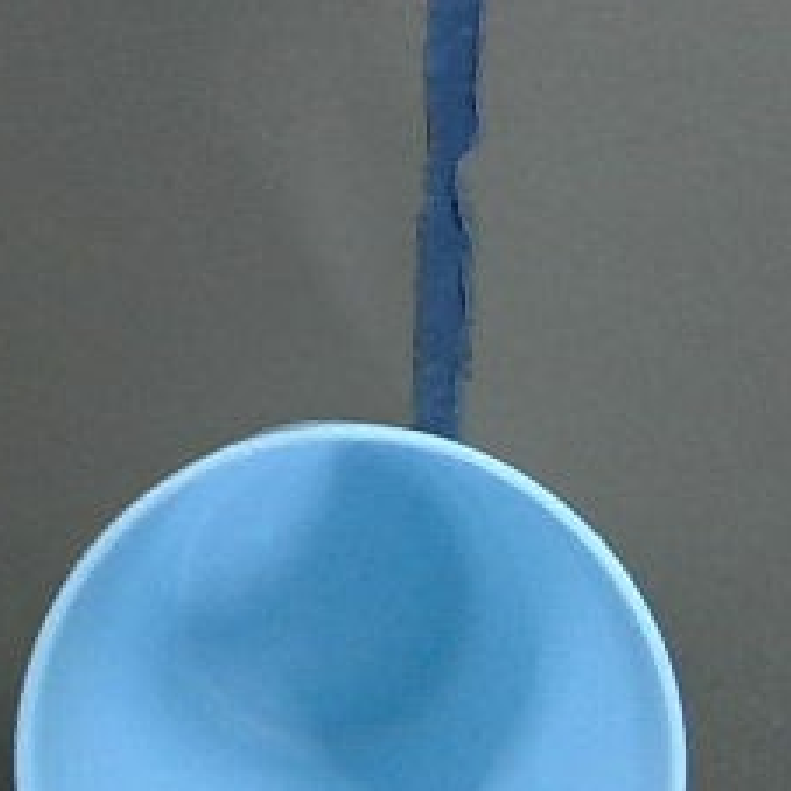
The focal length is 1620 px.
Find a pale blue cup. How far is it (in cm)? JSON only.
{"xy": [348, 645], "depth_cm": 26.3}
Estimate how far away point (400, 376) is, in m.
0.27
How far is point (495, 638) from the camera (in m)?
0.25
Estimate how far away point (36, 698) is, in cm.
18.7
